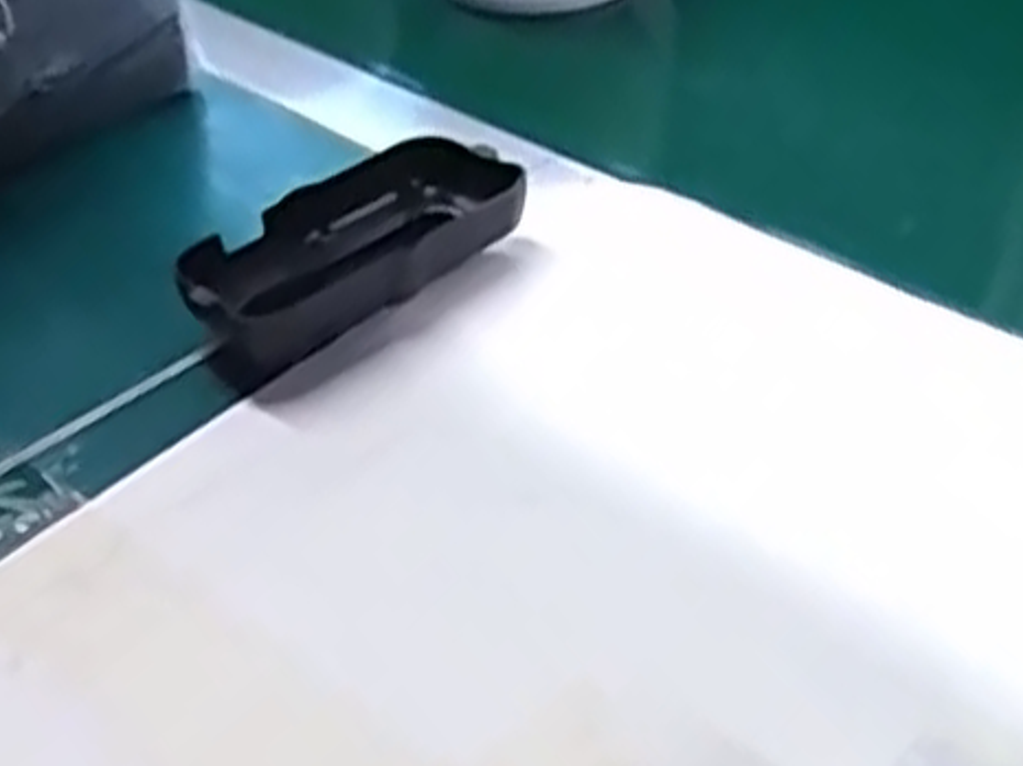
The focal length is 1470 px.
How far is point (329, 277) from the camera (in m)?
0.441
